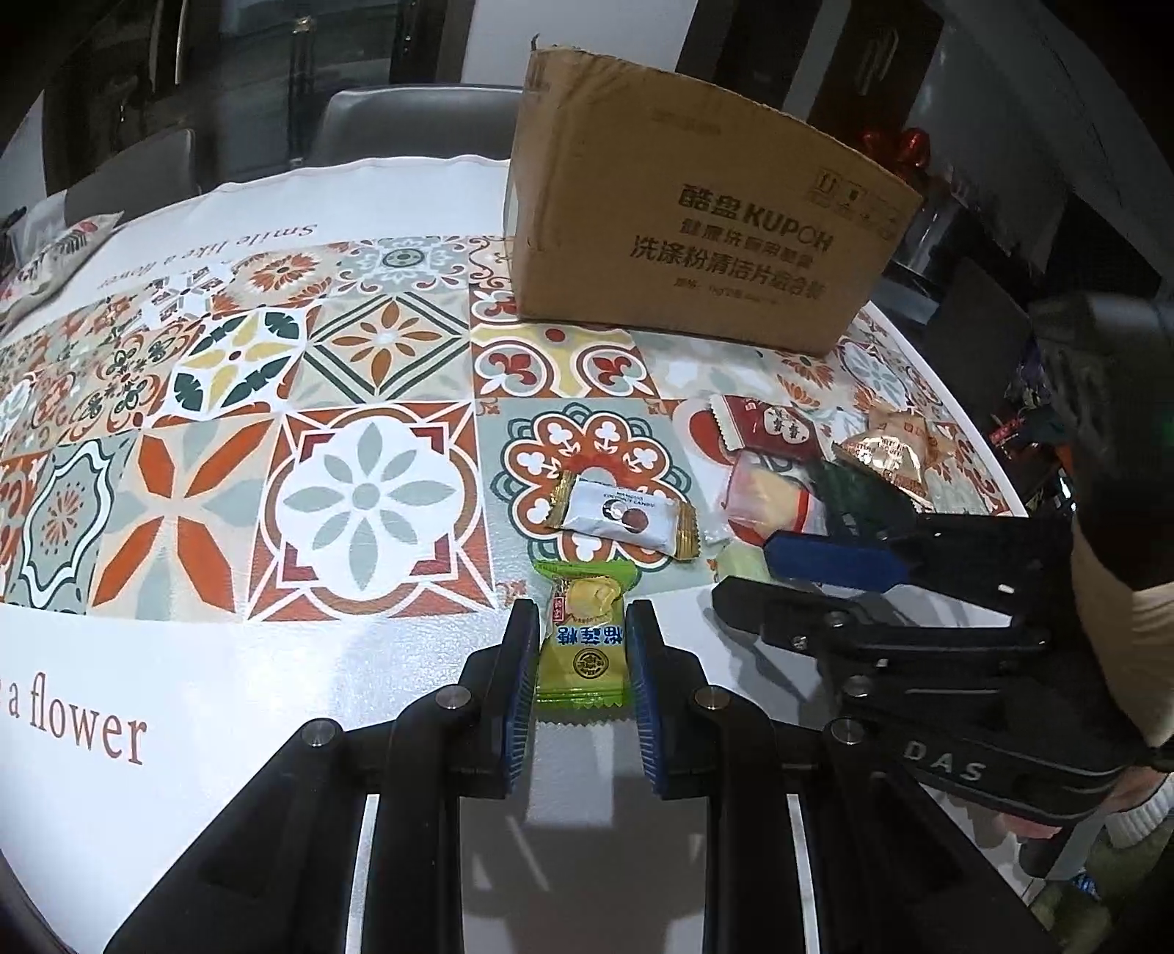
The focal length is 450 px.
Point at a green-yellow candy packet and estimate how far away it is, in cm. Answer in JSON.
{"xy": [580, 660], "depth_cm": 11.6}
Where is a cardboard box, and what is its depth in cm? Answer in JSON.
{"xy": [670, 203], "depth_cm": 18.4}
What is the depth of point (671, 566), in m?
0.168
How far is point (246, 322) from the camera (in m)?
0.202
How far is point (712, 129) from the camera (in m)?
0.149
